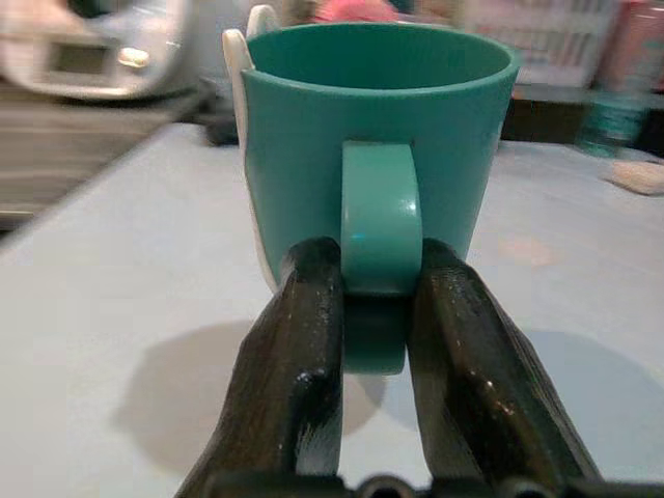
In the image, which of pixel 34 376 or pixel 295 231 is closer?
pixel 295 231

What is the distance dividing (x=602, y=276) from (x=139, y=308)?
312 millimetres

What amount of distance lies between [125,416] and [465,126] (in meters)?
0.168

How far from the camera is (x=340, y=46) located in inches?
6.47

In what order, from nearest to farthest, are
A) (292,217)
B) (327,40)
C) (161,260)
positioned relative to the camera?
1. (292,217)
2. (327,40)
3. (161,260)

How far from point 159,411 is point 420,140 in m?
0.153

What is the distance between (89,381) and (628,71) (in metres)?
0.732

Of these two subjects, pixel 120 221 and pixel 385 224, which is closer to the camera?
pixel 385 224

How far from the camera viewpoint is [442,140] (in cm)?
9.8

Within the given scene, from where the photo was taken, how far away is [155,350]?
0.207m

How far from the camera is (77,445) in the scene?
0.160 m

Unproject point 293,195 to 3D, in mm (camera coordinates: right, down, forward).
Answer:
(-11, -13, 113)

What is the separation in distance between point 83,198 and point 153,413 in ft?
0.852

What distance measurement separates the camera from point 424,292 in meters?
0.075

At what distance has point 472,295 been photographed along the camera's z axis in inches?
2.75

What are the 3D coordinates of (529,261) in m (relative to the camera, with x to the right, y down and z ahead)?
(0.147, 0.012, 0.317)

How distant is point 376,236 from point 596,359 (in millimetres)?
207

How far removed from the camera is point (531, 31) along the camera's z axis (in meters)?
0.599

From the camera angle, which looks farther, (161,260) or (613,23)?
(613,23)

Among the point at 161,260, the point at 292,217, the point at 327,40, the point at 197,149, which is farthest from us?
the point at 197,149

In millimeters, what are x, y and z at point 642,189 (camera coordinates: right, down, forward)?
(348, -63, 475)

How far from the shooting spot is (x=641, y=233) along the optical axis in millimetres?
380

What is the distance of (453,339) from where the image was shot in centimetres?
6.3
